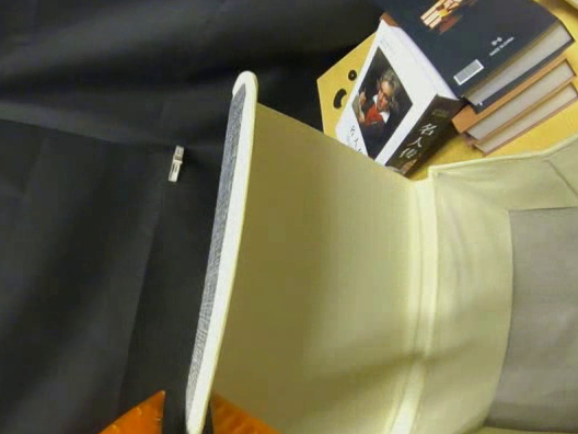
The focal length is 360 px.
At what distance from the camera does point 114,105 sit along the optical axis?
2.721 ft

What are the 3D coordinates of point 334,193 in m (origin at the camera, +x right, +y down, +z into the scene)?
(0.027, -0.016, 0.210)

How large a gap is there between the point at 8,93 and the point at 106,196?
0.457 metres

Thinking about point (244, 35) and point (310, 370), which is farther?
point (244, 35)

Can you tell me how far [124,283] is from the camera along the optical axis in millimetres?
791

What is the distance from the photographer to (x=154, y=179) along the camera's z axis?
36.17 inches

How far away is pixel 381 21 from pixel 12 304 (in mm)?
977

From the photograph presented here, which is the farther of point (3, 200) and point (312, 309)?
point (3, 200)

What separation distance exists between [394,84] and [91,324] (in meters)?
0.829

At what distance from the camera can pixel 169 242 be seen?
881mm

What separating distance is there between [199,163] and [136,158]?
18.2cm

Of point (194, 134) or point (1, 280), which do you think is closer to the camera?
point (1, 280)

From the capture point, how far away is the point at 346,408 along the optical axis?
0.187 meters

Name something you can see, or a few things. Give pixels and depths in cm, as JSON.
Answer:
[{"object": "cream storage box", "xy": [465, 321], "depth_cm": 24.4}]

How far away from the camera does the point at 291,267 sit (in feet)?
0.589

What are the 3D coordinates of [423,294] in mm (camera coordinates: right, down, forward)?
(102, 61, 249)

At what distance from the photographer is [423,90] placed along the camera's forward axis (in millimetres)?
365

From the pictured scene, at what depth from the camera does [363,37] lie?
2.235 ft
